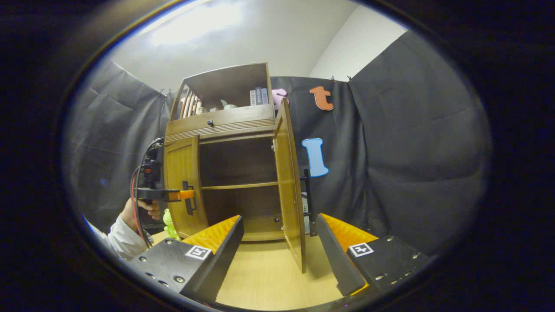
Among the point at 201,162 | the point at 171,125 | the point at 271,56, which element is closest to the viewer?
the point at 171,125

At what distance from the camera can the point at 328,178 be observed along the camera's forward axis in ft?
3.093

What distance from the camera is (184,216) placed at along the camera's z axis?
0.431 meters

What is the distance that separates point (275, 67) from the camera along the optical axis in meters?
1.988

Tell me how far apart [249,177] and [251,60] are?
2.179m

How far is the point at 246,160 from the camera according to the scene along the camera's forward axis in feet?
2.929

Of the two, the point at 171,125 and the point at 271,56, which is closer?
the point at 171,125

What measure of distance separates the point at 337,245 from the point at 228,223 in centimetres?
10.5

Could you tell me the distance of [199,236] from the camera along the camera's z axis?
0.088m

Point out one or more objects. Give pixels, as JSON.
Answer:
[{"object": "white sleeve", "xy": [121, 238]}]

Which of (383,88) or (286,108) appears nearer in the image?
(286,108)

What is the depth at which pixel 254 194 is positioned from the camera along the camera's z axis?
2.891 ft

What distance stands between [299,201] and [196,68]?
2621mm

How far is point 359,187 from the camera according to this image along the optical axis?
0.926m

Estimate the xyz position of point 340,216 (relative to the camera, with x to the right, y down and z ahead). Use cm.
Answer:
(46.9, 49.1, 90.0)

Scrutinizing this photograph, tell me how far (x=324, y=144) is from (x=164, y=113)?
4.547ft

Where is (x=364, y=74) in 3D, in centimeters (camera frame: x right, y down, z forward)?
(79.5, -89.6, 87.3)

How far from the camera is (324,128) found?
1.014 meters
